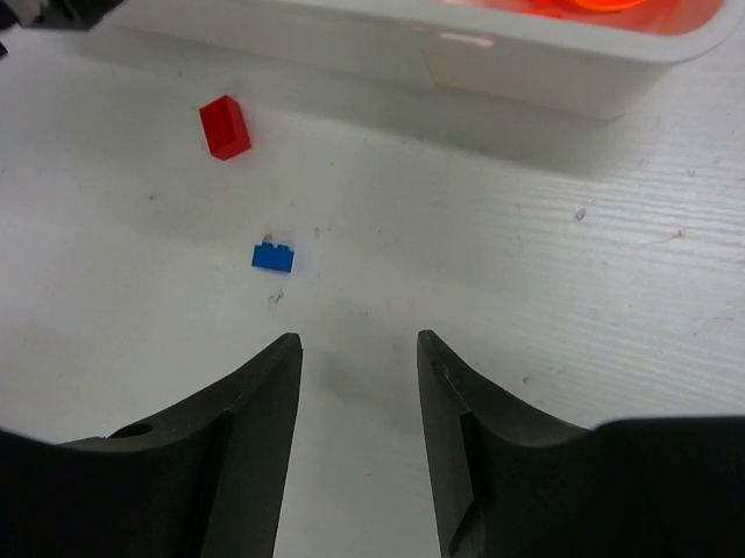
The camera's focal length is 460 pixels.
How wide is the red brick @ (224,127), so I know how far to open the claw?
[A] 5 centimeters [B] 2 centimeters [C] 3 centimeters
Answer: B
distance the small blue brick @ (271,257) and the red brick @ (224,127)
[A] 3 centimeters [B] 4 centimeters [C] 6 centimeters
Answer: C
